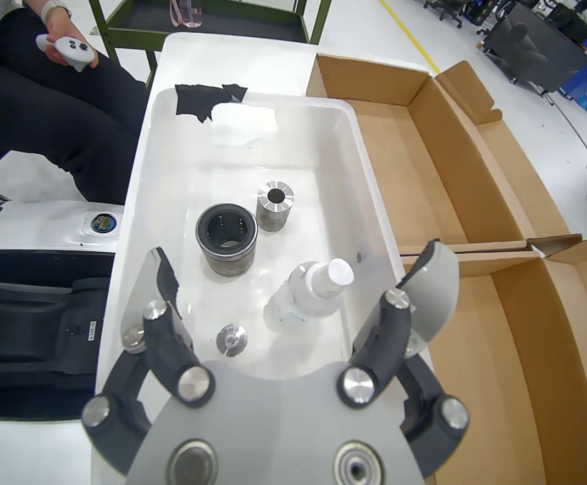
Input: How far is point (x=124, y=11) away from the small round metal cap located at (x=231, y=339)? I need it in cm.
Output: 109.1
Input: Estimate, in the real 3D scene, the distance from point (x=380, y=13) to point (x=463, y=9). I need it in cm.
Output: 216.0
Input: For the log: distance between point (x=184, y=391) and the bore located at (x=275, y=204)? I need it in cm.
Output: 18.4
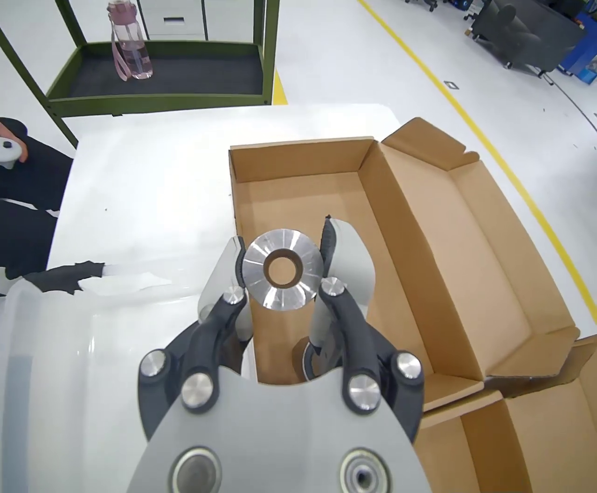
Input: How far is point (x=385, y=238) away from point (x=93, y=350)? I need it in cm.
Output: 38.6
Input: Estimate, in the real 3D scene, the distance from point (x=395, y=50) to point (x=202, y=225). I need it in cm.
Output: 248.3
Input: For the log: distance between point (x=308, y=143) and point (x=301, y=181)? I need it in cm.
Output: 6.5
